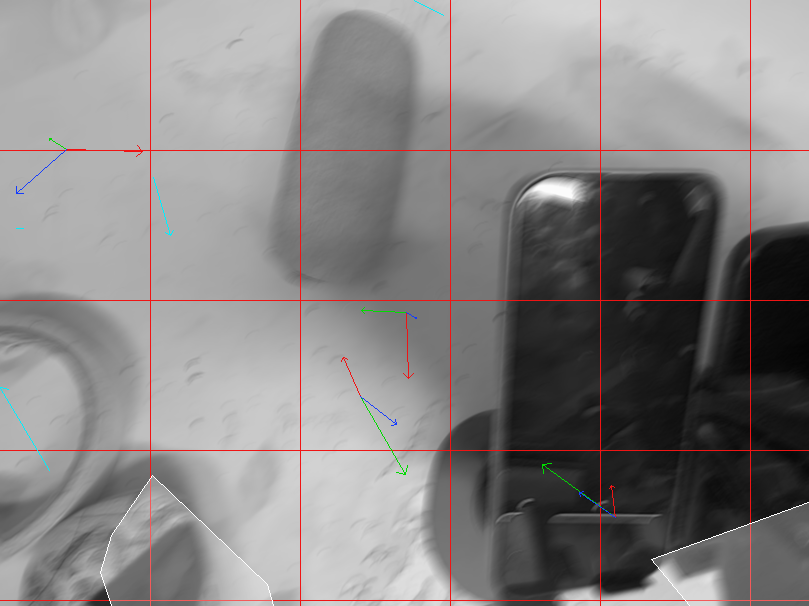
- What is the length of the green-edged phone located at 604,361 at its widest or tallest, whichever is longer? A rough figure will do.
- About 143mm.
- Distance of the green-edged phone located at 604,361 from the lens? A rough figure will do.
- The camera is 172mm from the green-edged phone located at 604,361.
